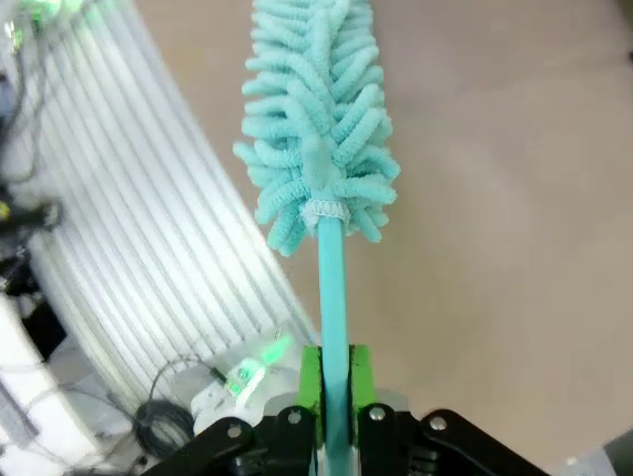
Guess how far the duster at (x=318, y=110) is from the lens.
0.138 m

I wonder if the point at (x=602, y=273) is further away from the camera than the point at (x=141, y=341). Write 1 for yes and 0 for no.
0

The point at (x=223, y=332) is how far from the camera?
0.568 m

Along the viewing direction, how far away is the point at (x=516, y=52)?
0.289 m

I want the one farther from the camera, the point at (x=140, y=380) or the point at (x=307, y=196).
the point at (x=140, y=380)

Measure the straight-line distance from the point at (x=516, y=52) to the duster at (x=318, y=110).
0.254 m

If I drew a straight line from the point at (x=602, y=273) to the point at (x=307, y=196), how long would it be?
0.333 m

